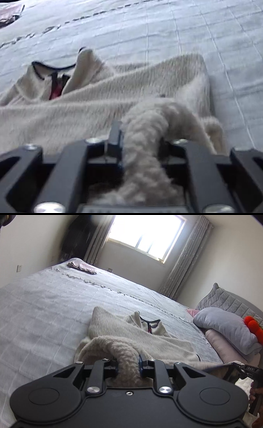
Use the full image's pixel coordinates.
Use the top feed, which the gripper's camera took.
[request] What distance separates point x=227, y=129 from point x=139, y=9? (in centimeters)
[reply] It comes to 56.1 cm.
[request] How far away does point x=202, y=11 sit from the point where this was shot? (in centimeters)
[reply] Approximately 68.2 cm.
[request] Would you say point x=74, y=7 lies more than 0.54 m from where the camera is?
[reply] yes
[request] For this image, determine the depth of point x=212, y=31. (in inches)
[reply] Close to 23.1 in.
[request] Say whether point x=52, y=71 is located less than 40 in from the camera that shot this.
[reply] yes
